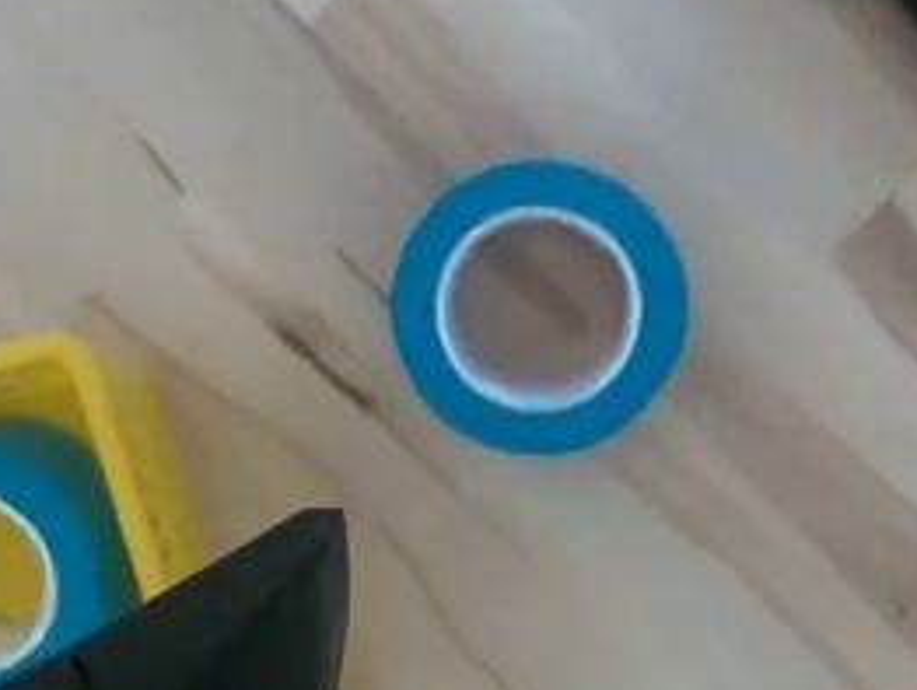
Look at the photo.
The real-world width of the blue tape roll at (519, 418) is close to 6.0 centimetres.
